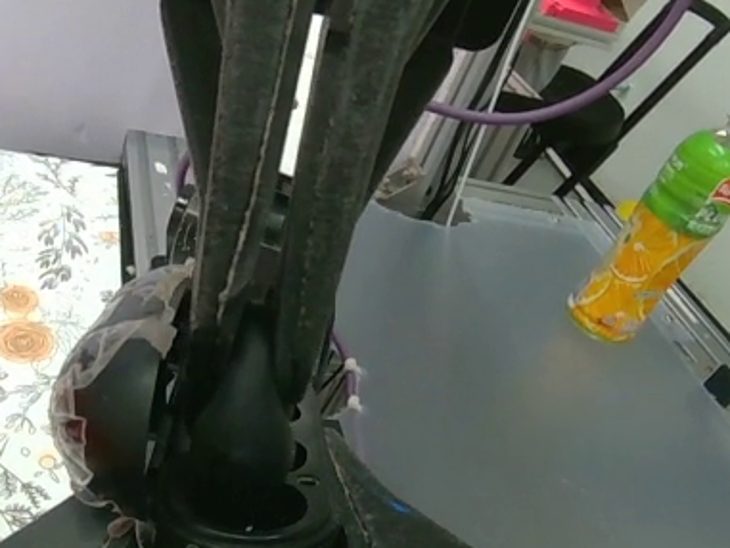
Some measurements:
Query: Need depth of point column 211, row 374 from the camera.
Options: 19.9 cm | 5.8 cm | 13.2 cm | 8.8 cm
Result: 8.8 cm
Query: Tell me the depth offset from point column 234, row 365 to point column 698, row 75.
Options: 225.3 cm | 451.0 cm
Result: 225.3 cm
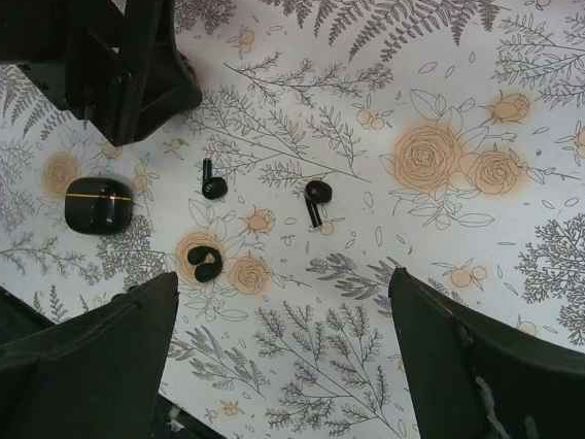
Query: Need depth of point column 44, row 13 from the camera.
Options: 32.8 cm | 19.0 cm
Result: 19.0 cm
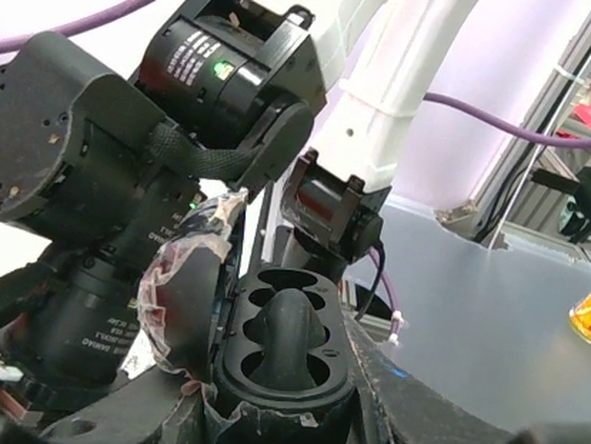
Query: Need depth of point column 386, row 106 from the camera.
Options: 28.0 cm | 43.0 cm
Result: 43.0 cm
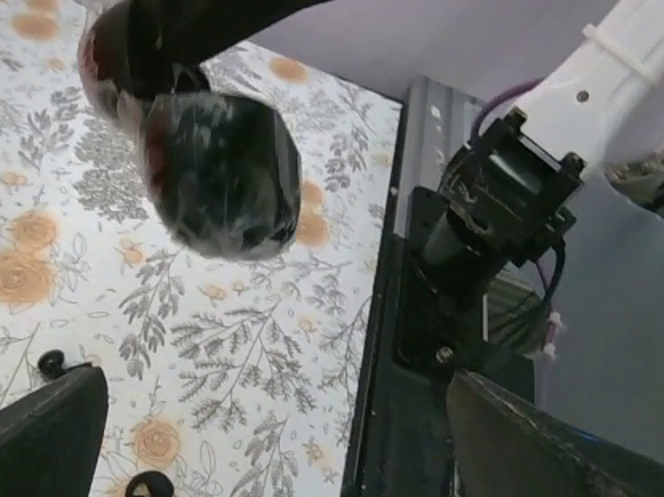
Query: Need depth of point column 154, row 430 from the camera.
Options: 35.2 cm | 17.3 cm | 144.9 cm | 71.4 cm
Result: 35.2 cm
